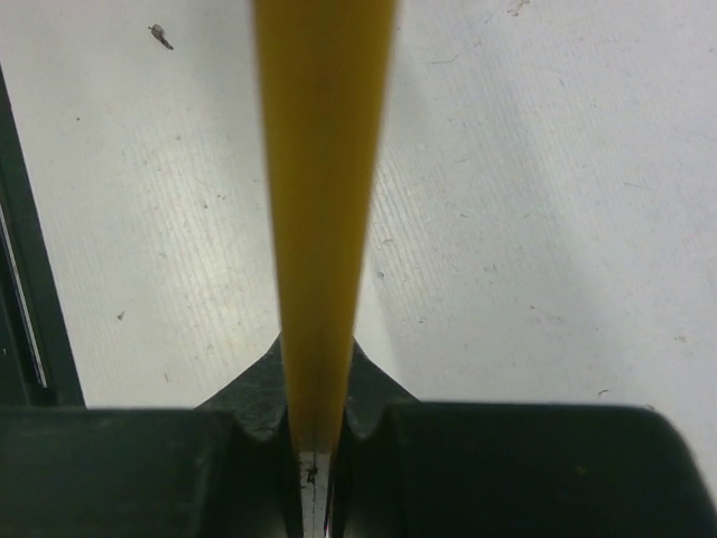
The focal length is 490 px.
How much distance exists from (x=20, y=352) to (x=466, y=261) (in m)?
0.296

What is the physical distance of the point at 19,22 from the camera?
324 mm

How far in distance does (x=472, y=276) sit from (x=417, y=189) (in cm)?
6.5

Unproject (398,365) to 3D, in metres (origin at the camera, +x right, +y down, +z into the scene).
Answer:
(0.024, 0.060, 0.305)

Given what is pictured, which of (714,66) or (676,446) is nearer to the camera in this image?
(676,446)

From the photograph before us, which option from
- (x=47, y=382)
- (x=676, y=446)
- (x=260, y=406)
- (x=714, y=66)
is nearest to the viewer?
(x=676, y=446)

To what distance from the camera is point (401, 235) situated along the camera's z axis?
1.027ft

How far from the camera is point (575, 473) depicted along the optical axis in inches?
1.28

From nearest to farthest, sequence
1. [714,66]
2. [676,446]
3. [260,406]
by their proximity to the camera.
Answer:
1. [676,446]
2. [260,406]
3. [714,66]

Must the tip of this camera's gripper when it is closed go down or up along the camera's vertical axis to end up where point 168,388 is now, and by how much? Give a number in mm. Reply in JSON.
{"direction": "down", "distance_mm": 58}

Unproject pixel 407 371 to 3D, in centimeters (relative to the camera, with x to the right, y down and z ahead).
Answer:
(3.0, 6.4, 30.5)

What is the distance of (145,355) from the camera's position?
30.4 cm

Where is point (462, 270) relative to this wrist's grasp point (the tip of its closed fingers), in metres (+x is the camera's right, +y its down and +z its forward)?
(0.078, -0.017, 0.163)

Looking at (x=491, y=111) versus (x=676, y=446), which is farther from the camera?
(x=491, y=111)

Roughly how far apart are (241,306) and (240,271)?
0.022 meters

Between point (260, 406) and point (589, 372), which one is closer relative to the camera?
point (260, 406)

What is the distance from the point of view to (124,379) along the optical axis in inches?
11.88

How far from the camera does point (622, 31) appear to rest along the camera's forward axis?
0.328 m

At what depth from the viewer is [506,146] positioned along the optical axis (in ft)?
1.048

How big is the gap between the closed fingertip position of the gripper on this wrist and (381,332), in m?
0.162

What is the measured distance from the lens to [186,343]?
30.5 cm

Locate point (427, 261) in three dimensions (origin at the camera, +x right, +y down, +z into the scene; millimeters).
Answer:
(43, -5, 312)

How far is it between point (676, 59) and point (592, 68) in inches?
2.12

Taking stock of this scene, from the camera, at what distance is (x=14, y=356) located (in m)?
0.302

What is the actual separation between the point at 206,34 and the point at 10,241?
0.636 ft

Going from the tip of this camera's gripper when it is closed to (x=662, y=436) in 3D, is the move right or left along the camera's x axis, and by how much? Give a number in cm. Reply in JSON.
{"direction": "right", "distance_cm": 3.5}

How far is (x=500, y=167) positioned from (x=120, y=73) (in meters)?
0.263
